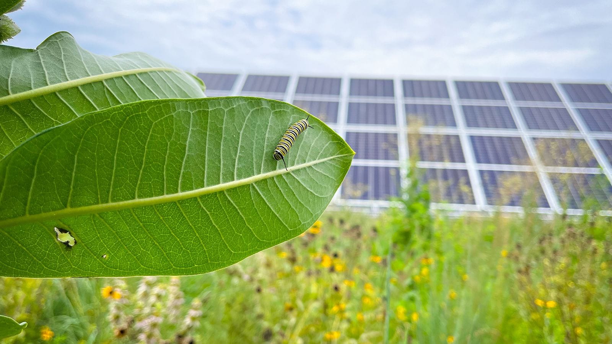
Q: How much jaw opening does the monarch caterpillar at 289,139 require?
A: That'd be about 6 millimetres.
Q: Let me know the length of the monarch caterpillar at 289,139.
A: Looks like 26 millimetres.
